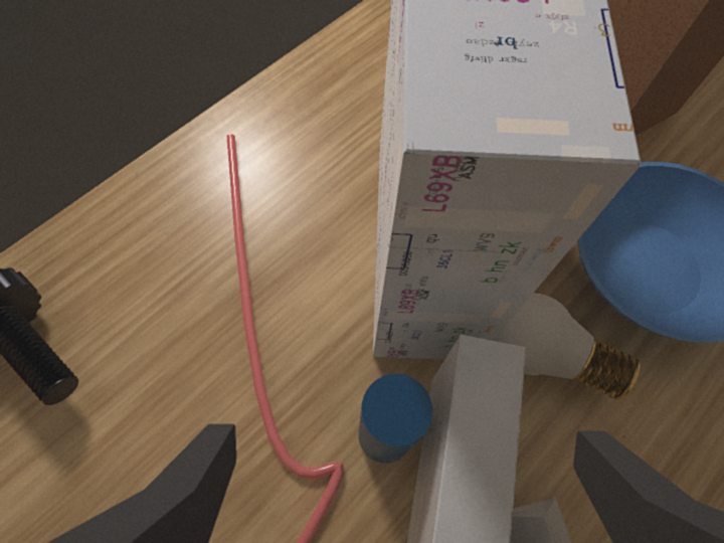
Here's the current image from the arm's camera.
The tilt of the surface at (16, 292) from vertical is 0°.
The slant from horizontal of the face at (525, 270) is 90°.
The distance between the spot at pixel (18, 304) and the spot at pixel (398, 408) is 22.3 cm.
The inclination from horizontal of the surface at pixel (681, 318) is 39°.
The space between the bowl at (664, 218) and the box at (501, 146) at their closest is 5.4 cm.
